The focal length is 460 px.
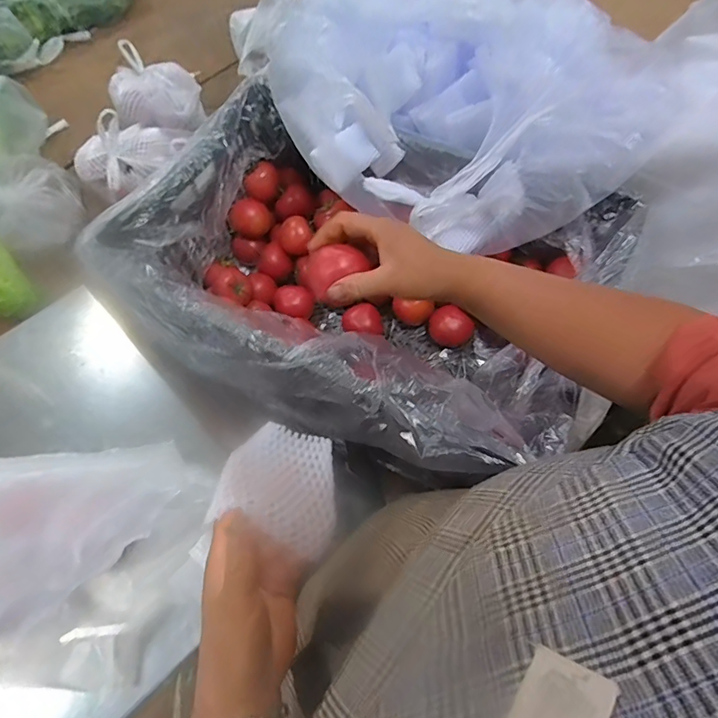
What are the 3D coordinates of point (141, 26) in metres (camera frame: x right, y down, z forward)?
(-0.672, -1.026, 1.422)

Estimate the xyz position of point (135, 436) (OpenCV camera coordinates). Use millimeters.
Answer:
(-278, 97, 573)

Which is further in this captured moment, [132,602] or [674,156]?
[674,156]

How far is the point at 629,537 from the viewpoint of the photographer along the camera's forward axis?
0.719 ft

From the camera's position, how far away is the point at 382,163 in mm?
702

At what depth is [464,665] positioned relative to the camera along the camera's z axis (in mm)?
216

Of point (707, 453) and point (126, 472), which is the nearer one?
point (707, 453)

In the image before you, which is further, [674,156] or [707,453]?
[674,156]

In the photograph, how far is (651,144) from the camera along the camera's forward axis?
1.991 ft

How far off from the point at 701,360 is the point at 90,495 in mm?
513

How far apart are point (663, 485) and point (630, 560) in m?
0.05

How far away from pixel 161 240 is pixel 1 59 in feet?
3.53

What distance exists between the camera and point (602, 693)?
17.6 centimetres

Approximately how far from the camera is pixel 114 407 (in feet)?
1.94

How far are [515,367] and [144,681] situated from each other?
21.13 inches

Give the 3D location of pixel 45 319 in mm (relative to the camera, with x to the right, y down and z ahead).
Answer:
(-447, -57, 656)

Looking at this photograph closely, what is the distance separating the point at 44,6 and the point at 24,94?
1.680ft

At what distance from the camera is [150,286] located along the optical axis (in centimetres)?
53.3

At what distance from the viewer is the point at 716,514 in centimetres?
20.3

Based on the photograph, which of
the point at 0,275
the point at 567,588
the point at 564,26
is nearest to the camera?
the point at 567,588

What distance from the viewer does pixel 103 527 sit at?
396mm

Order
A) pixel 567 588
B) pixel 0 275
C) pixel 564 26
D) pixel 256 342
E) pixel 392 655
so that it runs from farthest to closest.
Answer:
1. pixel 0 275
2. pixel 564 26
3. pixel 256 342
4. pixel 392 655
5. pixel 567 588

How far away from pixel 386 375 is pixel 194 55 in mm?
1390
